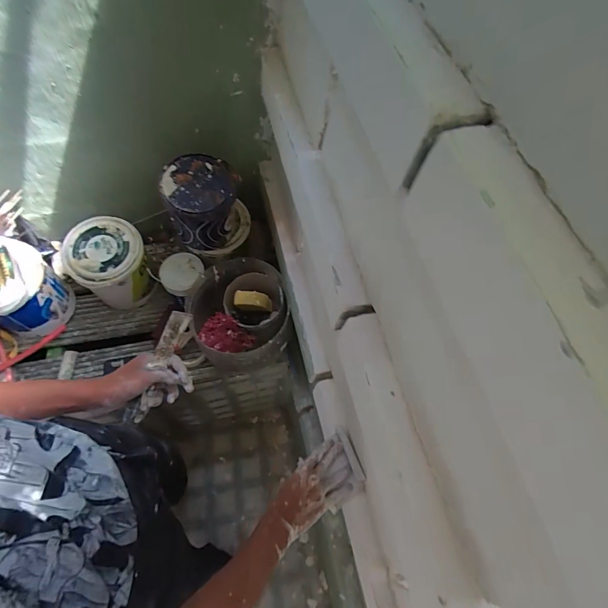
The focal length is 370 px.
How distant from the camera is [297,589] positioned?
1230mm

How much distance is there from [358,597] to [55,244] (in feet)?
3.760

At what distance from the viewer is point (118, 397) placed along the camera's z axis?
1.701ft

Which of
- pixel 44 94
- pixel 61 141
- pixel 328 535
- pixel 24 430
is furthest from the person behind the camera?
pixel 328 535

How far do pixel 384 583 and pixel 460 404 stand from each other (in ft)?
1.537

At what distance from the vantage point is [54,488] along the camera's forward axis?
340 millimetres

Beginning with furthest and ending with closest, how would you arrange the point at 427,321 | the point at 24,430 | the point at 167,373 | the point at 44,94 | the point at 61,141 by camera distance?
the point at 61,141 > the point at 44,94 > the point at 167,373 > the point at 24,430 > the point at 427,321

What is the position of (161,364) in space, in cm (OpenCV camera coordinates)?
(-21.7, 9.2, 56.7)

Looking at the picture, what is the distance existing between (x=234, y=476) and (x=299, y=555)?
1.146ft

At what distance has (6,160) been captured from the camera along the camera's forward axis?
2.568 feet

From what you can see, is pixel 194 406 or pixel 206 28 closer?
pixel 206 28

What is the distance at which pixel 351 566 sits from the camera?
0.844m

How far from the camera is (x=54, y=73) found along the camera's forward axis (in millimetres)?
662

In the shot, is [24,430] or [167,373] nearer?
[24,430]

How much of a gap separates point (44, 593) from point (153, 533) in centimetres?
18.7

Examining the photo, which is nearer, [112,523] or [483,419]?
[483,419]

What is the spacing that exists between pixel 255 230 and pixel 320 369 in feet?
1.814

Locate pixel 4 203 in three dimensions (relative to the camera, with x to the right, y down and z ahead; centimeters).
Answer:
(-59.7, -20.1, 74.0)

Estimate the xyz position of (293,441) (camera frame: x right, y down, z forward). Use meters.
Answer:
(-0.042, 0.531, 1.435)

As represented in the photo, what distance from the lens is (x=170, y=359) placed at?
58.0 cm

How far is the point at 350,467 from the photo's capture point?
65.6cm

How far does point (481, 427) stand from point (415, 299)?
117 mm

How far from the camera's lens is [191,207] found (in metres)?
0.760
